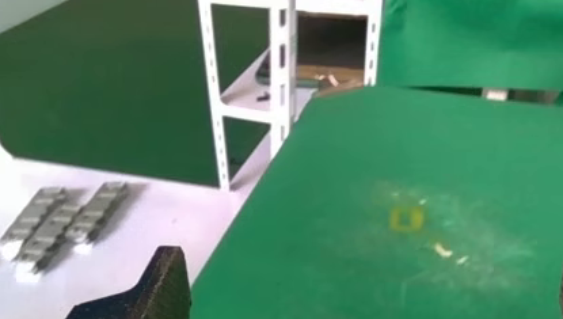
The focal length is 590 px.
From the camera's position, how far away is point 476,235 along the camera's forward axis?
0.54m

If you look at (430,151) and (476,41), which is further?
(476,41)

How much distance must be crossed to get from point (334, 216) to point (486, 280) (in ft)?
0.51

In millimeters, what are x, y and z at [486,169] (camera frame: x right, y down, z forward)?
(226, 10, 636)

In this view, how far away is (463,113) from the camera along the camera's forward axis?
0.75 meters

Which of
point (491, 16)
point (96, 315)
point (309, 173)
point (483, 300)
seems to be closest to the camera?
point (96, 315)

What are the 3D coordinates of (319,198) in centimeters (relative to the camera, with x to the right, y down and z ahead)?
(4.0, 4.0, 59.5)

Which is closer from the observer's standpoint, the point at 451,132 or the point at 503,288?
the point at 503,288

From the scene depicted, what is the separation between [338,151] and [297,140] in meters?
0.05

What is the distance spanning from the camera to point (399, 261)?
513 mm

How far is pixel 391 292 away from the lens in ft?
1.57

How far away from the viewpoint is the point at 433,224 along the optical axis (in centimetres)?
55.4

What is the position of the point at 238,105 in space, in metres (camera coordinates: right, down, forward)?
(-0.110, -0.141, 1.612)

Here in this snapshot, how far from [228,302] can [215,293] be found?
1.5 cm

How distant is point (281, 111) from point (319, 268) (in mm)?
271

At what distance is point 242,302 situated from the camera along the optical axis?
475 millimetres

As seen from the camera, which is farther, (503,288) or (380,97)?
(380,97)

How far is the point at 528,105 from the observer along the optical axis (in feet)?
2.51

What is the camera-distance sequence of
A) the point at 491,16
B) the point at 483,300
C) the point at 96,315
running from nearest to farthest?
the point at 96,315 → the point at 483,300 → the point at 491,16

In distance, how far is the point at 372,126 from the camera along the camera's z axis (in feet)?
2.37

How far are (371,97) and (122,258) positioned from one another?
37.5 centimetres

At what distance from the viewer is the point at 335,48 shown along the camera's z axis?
1780mm

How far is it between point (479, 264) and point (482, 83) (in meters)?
0.89
